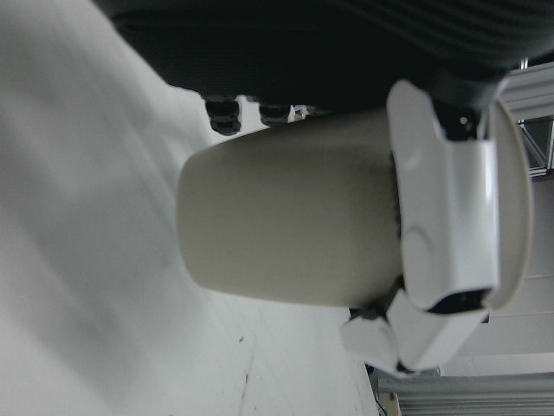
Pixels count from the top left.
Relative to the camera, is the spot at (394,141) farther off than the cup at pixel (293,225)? no
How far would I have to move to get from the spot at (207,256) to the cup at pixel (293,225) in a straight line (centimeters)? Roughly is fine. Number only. 3
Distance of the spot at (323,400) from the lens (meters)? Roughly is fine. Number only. 0.50
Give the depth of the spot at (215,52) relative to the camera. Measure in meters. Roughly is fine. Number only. 0.09
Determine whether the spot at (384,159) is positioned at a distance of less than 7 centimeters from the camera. no
